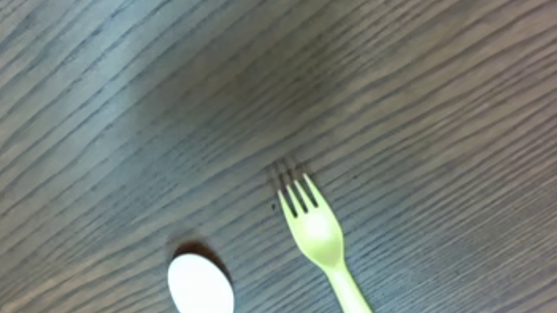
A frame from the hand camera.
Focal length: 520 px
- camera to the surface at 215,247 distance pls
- About 28.7 centimetres.
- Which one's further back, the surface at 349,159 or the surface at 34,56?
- Probably the surface at 349,159.
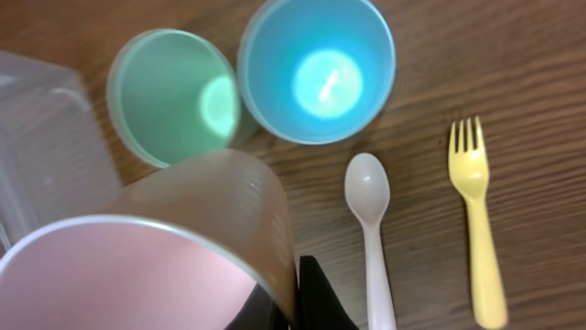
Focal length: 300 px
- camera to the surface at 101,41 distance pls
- About 26.0 centimetres.
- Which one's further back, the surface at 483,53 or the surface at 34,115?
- Probably the surface at 34,115.
